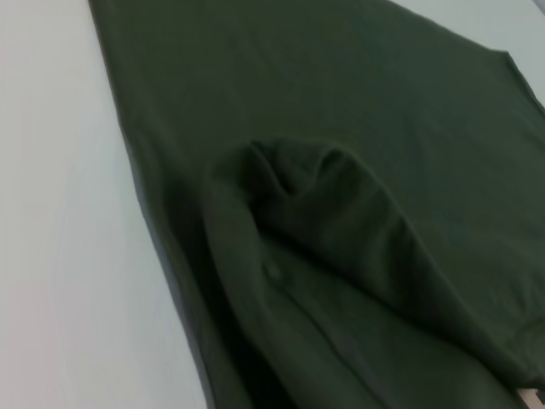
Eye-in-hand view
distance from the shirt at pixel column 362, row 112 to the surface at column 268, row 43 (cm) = 7.5
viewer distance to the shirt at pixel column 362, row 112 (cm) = 40.3
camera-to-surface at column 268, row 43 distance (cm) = 38.7
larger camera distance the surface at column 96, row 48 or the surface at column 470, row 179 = surface at column 470, row 179
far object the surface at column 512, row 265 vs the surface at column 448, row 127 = surface at column 448, row 127
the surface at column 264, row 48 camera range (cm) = 37.9
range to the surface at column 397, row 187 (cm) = 36.6
